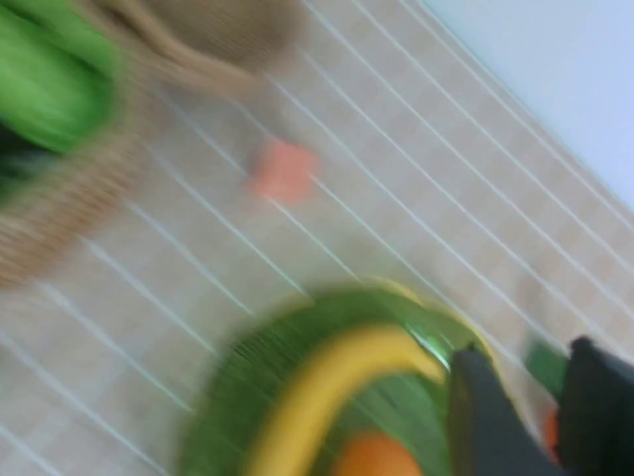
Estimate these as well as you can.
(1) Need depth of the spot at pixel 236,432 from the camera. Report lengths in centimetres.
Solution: 37.3 centimetres
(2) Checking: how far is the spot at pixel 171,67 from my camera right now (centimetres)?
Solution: 36.8 centimetres
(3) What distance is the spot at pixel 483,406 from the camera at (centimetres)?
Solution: 9.1 centimetres
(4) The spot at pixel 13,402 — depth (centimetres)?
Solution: 37.0 centimetres
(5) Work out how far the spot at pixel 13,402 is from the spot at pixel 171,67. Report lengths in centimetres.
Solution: 23.2 centimetres
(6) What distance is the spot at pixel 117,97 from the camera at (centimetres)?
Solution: 33.5 centimetres
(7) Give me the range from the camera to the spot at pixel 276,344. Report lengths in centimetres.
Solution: 39.9 centimetres
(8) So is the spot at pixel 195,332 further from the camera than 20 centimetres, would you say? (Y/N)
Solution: Y
